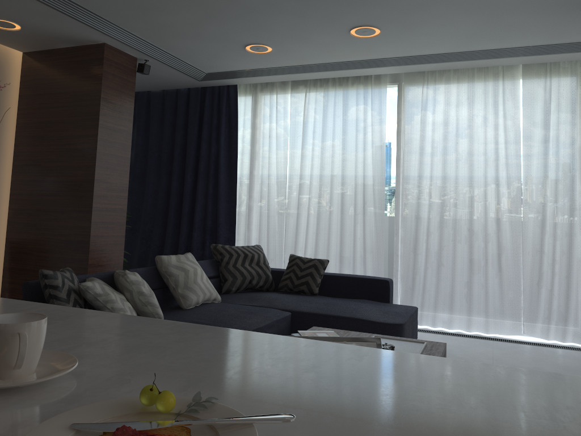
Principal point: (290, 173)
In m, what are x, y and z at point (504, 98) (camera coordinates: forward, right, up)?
(4.80, 2.04, 0.71)

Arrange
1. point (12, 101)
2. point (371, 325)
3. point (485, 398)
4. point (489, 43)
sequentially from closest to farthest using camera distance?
point (485, 398)
point (371, 325)
point (489, 43)
point (12, 101)

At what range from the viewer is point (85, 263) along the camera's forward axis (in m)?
4.44

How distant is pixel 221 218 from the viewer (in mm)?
5813

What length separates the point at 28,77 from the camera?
4.93 m

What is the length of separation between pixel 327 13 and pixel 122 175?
2.49 meters

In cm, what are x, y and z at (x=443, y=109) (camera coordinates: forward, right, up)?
(502, 153, 64)

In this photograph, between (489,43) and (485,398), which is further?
(489,43)

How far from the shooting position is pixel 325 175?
18.0 ft

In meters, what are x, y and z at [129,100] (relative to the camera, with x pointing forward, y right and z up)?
(4.92, -1.58, 0.72)

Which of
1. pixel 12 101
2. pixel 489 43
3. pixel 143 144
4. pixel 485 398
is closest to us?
pixel 485 398

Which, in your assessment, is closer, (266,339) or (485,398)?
(485,398)

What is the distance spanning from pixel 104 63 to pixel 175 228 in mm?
2249

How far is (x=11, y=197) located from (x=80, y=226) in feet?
3.03

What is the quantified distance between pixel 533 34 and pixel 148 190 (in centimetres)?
451

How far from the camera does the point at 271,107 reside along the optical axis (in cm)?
576

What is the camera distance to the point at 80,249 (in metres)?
4.47

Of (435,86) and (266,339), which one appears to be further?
(435,86)

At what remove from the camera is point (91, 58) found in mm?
4654

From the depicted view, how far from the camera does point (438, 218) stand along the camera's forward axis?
4945 millimetres

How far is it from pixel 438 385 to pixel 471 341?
4038 mm

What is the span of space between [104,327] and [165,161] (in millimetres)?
5247

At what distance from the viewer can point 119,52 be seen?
4787 mm
